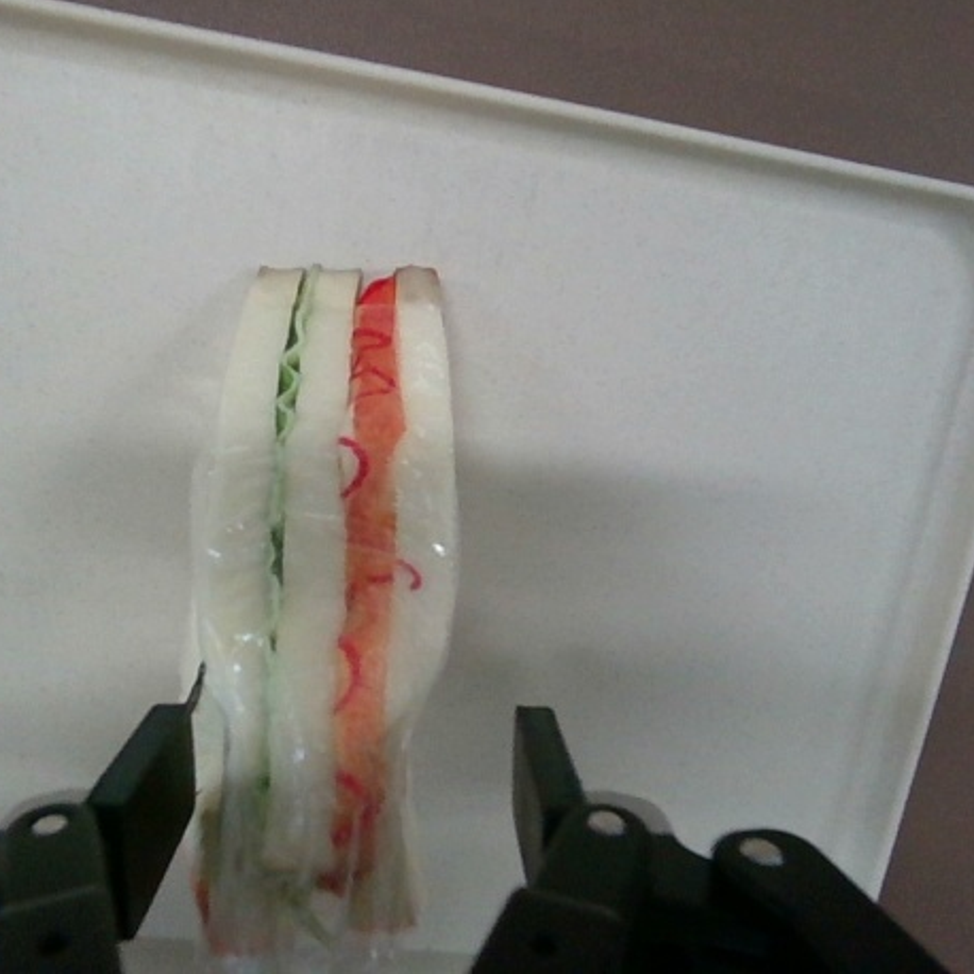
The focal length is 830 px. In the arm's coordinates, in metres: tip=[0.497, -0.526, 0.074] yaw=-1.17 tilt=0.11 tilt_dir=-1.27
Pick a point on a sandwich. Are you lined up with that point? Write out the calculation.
Sandwich: at (326, 592)
Going straight down, the gripper lands at: (357, 738)
Offset right in the image ≈ -0.006 m
Offset up in the image ≈ 0.033 m
Image right, in the arm's axes = (cos(yaw), sin(yaw)) = (cos(-1.17), sin(-1.17)) = (0.390, -0.921)
Image up, in the arm's axes = (-sin(yaw), cos(yaw)) = (0.921, 0.390)
Move = offset right × image right + offset up × image up = -0.006 × (0.390, -0.921) + 0.033 × (0.921, 0.390) = (0.028, 0.018) m
Target = tip + move = (0.497, -0.526) + (0.028, 0.018) = (0.525, -0.508) m
Length of the move = √(0.028² + 0.018²) = 0.033 m
Lined up (within 0.02 m)? 0.033 ≥ 0.02, so no
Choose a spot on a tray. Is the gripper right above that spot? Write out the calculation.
Tray: at (687, 379)
Going straight down, the gripper lands at: (357, 738)
Offset right in the image ≈ 0.097 m
Offset up in the image ≈ 0.065 m
Image right, in the arm's axes = (cos(yaw), sin(yaw)) = (cos(-1.17), sin(-1.17)) = (0.390, -0.921)
Image up, in the arm's axes = (-sin(yaw), cos(yaw)) = (0.921, 0.390)
Move = offset right × image right + offset up × image up = 0.097 × (0.390, -0.921) + 0.065 × (0.921, 0.390) = (0.098, -0.064) m
Target = tip + move = (0.497, -0.526) + (0.098, -0.064) = (0.595, -0.590) m
Length of the move = √(0.098² + (-0.064)²) = 0.117 m
Lined up (within 0.02 m)? 0.117 ≥ 0.02, so no
